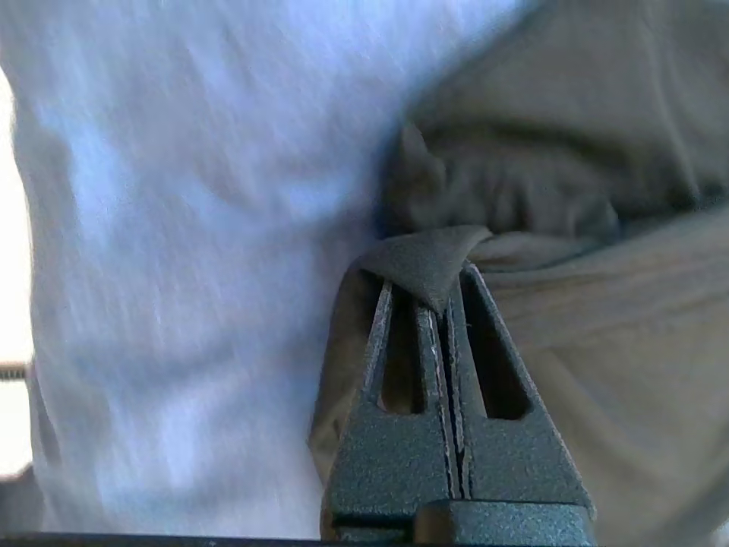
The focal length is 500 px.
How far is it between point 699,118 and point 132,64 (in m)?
0.215

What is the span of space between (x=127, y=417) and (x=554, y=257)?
0.514ft

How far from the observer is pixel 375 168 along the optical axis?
0.167 m

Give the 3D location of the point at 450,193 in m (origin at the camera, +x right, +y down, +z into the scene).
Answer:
(0.029, -0.027, 0.166)

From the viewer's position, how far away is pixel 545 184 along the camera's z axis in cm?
17.8

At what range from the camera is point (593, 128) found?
0.181m

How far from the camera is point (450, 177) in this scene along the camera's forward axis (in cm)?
16.6

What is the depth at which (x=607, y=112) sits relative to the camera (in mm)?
183

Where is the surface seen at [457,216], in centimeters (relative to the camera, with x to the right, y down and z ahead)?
(3.2, -2.0, 16.8)

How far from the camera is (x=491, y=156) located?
172mm

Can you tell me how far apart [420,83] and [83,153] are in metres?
0.104

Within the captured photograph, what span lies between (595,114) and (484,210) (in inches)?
2.32

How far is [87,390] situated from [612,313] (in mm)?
197

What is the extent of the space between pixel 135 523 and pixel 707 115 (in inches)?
10.67

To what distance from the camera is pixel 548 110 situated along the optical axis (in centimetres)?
17.4

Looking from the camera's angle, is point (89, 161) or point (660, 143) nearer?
point (89, 161)

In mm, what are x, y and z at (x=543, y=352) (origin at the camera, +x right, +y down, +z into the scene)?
(74, 33, 201)

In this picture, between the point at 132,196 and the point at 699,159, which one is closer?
the point at 132,196

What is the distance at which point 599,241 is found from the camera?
0.622 feet

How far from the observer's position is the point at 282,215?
0.519 feet
